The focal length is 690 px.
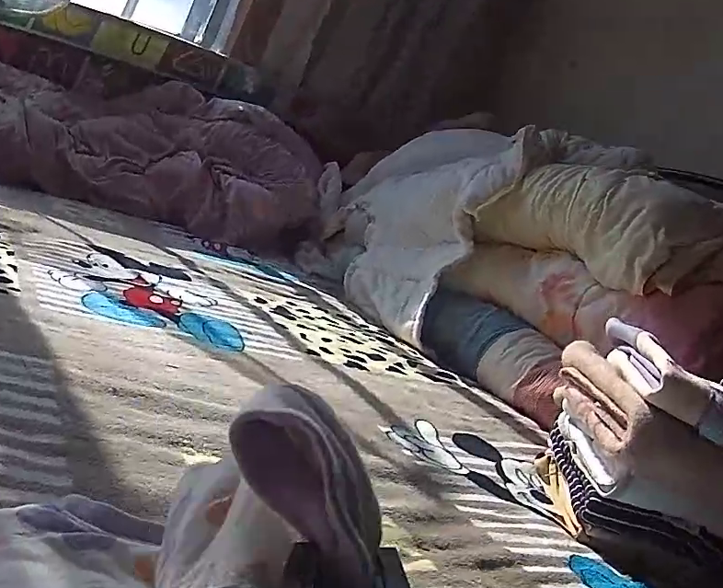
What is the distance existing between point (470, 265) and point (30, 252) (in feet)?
2.18

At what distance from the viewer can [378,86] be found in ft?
6.33

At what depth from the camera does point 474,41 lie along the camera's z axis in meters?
2.01

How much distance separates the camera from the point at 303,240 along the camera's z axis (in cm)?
153.7

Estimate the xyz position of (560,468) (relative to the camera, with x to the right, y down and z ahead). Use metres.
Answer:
(0.208, 0.176, 0.673)

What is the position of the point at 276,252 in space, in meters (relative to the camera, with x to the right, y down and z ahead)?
(-0.182, -0.091, 1.473)

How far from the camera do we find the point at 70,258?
831mm

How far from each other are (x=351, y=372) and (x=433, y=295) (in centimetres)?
33.7

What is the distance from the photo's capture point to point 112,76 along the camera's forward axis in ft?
5.20

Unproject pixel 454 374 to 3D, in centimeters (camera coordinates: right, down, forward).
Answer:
(13.5, 11.5, 98.0)

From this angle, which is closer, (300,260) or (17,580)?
(17,580)

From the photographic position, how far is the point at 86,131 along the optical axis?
1387 millimetres

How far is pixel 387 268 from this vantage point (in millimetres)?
1222

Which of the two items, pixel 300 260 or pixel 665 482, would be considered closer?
pixel 665 482

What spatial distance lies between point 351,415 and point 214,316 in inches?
10.07

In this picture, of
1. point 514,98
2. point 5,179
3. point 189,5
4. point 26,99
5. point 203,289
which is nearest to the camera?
point 203,289

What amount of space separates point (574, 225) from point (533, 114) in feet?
3.53

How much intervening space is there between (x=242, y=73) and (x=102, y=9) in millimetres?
410

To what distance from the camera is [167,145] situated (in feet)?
4.94

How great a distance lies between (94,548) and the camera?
261 millimetres

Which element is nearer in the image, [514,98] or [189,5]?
[189,5]

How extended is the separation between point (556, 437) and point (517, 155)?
1.886 feet

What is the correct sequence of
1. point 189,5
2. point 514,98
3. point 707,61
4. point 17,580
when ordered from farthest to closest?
point 514,98 > point 189,5 > point 707,61 > point 17,580
